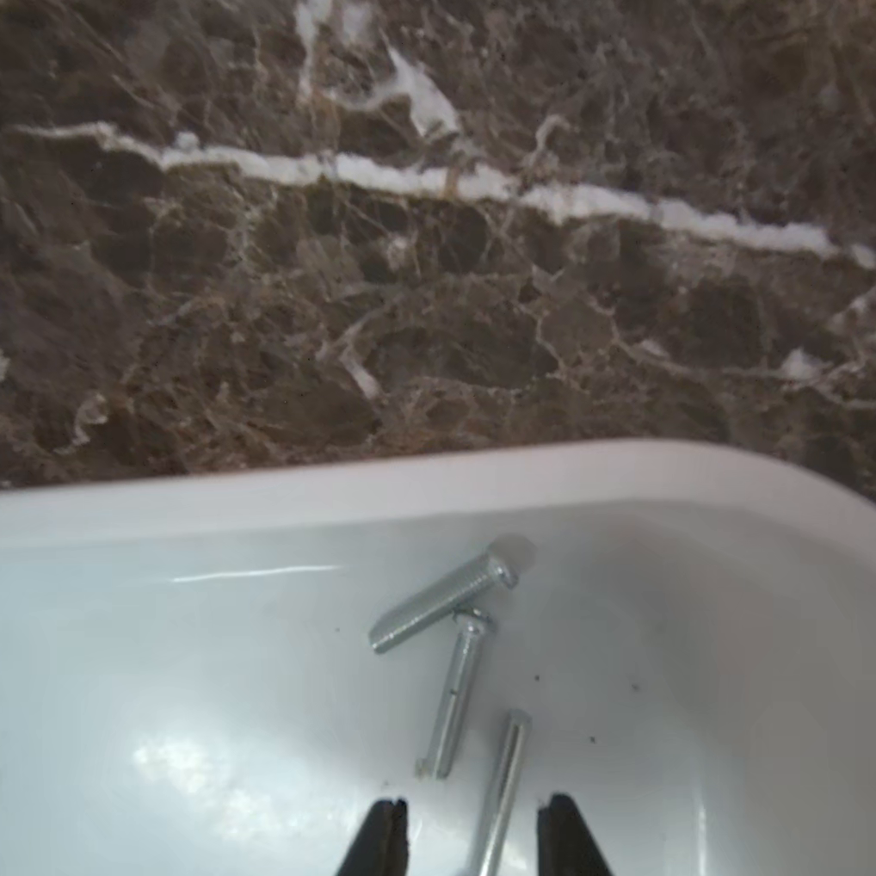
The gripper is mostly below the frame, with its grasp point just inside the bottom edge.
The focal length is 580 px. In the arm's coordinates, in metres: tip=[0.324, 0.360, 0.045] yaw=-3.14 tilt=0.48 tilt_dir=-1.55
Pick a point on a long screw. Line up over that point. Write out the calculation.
Long screw: pixel (493, 818)
Spot straight below the gripper: (468, 760)
Gap right in the picture: about 0.006 m
Gap up in the picture: about -0.012 m
Picture right, in the arm's axes = (cos(yaw), sin(yaw)) = (cos(-3.14), sin(-3.14)) = (-1.000, -0.002)
Picture up, in the arm's axes = (-sin(yaw), cos(yaw)) = (0.002, -1.000)
Move = gap right * picture right + gap up * picture up = 0.006 * (-1.000, -0.002) + (-0.012) * (0.002, -1.000) = (-0.006, 0.012) m
Target = tip + move = (0.324, 0.360) + (-0.006, 0.012) = (0.318, 0.372) m
Length of the move = sqrt((-0.006)^2 + 0.012^2) = 0.013 m
Already lined up (within 0.02 m)? 0.013 < 0.02, so yes
